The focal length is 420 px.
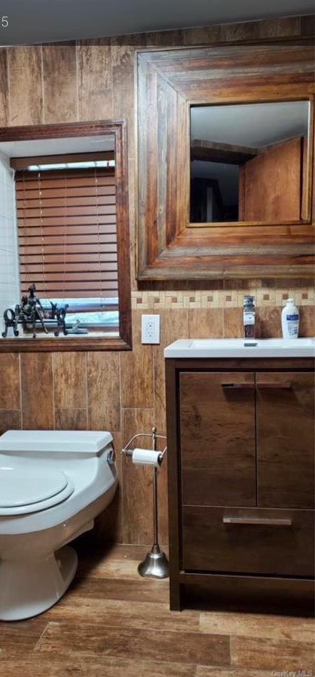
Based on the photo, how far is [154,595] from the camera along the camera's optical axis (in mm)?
1598

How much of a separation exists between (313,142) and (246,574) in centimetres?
165

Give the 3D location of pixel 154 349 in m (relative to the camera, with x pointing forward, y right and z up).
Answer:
(1.86, -0.01, -0.05)

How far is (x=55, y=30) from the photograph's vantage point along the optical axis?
5.70ft

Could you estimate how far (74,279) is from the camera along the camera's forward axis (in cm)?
205

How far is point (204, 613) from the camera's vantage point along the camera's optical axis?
4.92 ft

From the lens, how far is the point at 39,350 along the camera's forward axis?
1.93 m

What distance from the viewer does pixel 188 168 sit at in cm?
176

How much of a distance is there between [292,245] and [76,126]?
3.44 feet

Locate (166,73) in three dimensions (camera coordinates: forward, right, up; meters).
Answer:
(1.73, 0.04, 1.08)

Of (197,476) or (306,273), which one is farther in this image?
(306,273)

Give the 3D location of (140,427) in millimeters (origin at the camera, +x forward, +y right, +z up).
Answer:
(1889, -74, -396)

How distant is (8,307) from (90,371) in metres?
0.54

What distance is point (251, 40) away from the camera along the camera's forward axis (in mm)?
1686

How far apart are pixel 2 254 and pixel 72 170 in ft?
1.71

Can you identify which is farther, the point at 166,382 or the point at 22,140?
the point at 22,140

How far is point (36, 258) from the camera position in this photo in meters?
2.08

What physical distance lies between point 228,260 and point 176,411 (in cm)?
69

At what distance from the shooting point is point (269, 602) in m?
1.53

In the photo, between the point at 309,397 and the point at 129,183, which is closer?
the point at 309,397

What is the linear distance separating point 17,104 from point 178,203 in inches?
33.3
